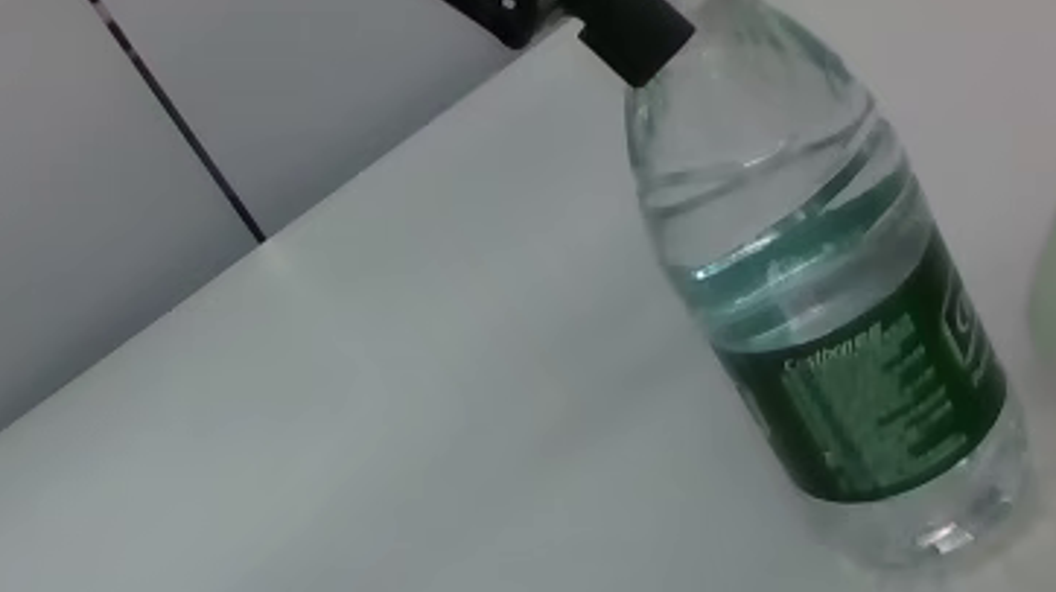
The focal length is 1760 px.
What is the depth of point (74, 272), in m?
0.824
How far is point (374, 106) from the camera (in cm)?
84.3
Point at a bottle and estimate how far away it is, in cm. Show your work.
Location: (797, 240)
Opposite edges: (677, 288), (910, 172)
Size in the image = sqrt((910 - 677)^2 + (288 - 172)^2) = 260 px
Actual size ≈ 5.7 cm
Depth = focal length * actual size / size in the image = 1760 * 5.7 / 260 = 38.6 cm
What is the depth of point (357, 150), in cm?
85.1
